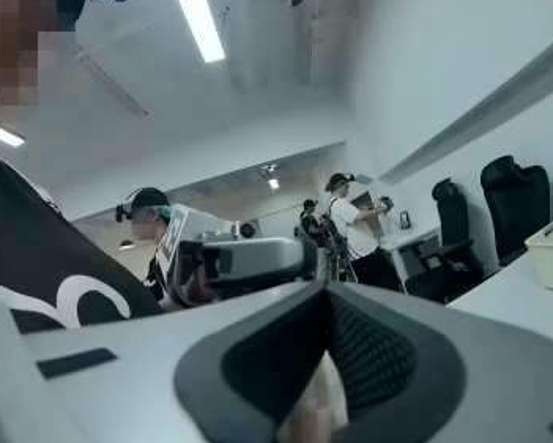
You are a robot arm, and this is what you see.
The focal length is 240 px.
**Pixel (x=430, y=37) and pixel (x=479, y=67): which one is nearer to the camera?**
pixel (x=479, y=67)

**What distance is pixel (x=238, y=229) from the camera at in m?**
0.27

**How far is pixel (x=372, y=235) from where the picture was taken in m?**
2.18

